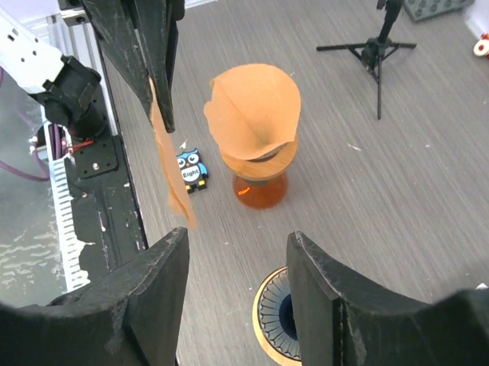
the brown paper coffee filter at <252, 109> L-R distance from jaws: right: 1.3cm
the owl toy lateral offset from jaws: left: 8.0cm
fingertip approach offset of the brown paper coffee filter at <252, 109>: 26.1cm
